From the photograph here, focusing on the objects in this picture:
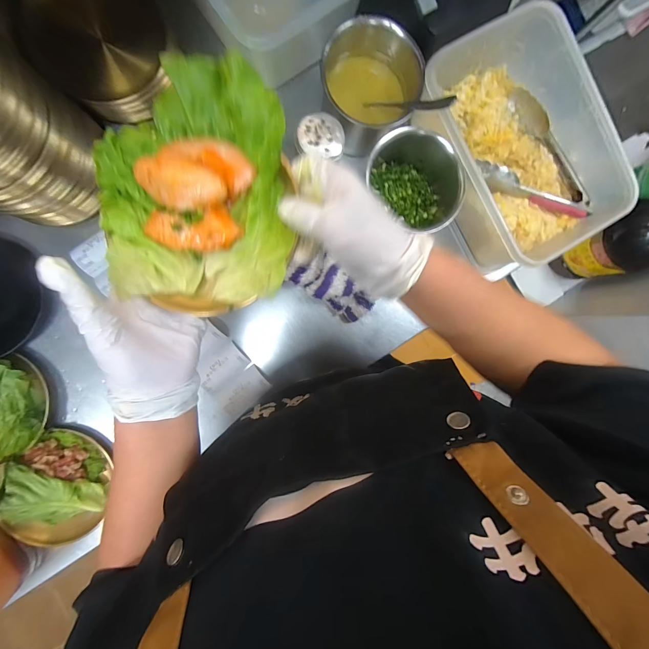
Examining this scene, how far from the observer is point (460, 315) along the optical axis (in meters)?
0.244

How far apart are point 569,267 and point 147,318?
168.1 cm

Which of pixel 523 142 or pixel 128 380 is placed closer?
pixel 128 380

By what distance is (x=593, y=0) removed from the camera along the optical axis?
1144 mm

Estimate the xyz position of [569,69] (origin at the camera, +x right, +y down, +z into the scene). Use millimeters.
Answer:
(345, -359, 423)

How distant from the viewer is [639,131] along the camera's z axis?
5.147 ft

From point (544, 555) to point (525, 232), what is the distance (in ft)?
1.448

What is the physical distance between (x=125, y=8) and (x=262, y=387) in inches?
21.30

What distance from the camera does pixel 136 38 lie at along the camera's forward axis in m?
0.415

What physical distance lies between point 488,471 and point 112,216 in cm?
32.7

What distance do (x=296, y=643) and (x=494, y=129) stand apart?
0.625 m

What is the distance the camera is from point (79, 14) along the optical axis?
1.191 ft

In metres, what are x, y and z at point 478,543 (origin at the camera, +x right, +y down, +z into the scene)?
(0.068, 0.096, 0.132)

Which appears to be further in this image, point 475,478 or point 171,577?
point 171,577

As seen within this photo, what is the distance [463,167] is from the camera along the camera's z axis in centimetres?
40.1

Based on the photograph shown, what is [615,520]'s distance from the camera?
5.05 inches

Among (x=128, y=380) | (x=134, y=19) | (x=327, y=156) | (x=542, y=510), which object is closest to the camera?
(x=542, y=510)

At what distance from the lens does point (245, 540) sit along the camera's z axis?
0.562ft

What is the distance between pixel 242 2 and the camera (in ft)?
1.161

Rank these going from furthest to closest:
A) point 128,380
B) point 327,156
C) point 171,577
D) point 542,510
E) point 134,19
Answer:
point 134,19 > point 327,156 > point 128,380 > point 171,577 > point 542,510

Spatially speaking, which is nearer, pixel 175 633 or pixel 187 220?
pixel 175 633

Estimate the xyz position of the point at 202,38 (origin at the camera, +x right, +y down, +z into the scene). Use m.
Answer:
(-0.183, -0.430, 0.453)
